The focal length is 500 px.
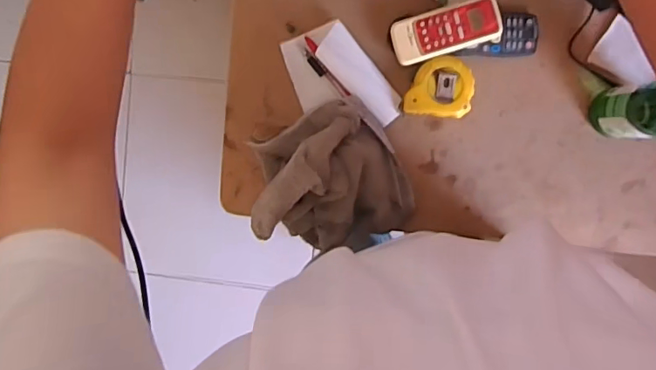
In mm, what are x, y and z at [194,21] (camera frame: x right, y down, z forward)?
(-405, -498, 1526)

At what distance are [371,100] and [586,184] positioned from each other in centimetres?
31.2

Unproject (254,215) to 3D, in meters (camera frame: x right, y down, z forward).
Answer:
(-0.097, 0.040, 0.661)

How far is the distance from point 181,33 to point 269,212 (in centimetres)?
107.9

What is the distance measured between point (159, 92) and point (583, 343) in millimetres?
1524

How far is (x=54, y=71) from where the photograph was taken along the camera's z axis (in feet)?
1.034

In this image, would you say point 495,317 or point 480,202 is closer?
point 495,317

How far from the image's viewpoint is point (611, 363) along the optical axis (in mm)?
237

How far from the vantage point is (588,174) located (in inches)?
26.51

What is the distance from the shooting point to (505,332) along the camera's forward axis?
0.873ft

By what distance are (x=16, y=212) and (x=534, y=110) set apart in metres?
0.593

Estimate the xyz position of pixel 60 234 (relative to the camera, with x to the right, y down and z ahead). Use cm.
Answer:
(-14.1, 2.6, 26.5)

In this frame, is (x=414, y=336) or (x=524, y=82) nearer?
(x=414, y=336)

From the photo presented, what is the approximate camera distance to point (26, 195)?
0.305 metres

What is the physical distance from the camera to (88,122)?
32.6 cm

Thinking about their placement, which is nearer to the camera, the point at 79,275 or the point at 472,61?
the point at 79,275

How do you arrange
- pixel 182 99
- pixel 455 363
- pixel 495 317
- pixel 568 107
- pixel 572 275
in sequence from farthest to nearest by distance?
1. pixel 182 99
2. pixel 568 107
3. pixel 572 275
4. pixel 495 317
5. pixel 455 363

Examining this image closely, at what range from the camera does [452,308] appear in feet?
0.961

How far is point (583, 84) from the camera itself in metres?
0.662

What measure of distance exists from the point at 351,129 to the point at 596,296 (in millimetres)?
383

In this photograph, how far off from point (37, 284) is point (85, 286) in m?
0.023

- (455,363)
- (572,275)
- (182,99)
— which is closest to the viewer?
(455,363)

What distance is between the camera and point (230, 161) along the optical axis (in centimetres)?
70.2
